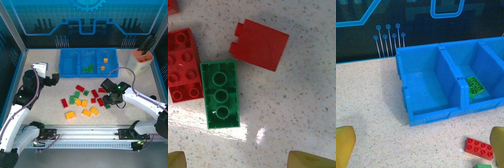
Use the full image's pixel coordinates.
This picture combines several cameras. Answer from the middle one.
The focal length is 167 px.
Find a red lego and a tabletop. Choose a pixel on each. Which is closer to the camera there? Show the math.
Red lego: pixel (177, 64), depth ≈ 14.9 cm
Tabletop: pixel (318, 100), depth ≈ 18.1 cm
Compare the depths: 14.9 < 18.1
Answer: red lego
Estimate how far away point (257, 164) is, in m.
0.200
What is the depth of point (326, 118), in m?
0.186
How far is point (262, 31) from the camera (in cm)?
13.2
